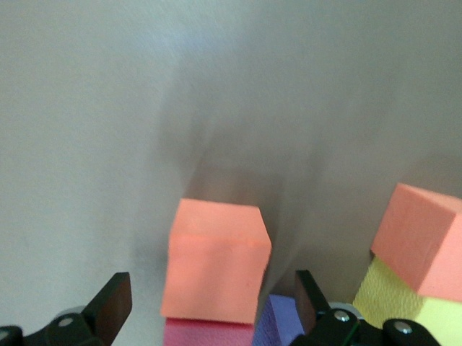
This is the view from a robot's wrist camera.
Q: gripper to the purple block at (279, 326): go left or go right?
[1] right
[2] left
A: 1
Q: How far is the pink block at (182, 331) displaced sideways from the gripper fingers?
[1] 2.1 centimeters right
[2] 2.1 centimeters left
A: 2
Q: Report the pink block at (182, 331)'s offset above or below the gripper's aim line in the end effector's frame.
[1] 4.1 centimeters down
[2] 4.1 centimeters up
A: 1
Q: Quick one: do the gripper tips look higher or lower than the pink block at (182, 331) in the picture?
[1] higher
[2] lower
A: 1
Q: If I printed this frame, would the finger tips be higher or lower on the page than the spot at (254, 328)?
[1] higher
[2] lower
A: 1
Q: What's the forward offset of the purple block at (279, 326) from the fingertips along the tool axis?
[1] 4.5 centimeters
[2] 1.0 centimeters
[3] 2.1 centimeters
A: 1
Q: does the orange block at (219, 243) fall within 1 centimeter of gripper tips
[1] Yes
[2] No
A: 2
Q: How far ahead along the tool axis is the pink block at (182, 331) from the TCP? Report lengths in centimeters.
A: 0.7 centimeters
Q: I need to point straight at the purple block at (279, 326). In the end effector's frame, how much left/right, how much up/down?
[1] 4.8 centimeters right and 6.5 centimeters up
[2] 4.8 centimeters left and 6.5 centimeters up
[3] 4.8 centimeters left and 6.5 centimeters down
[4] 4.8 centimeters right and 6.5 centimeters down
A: 4
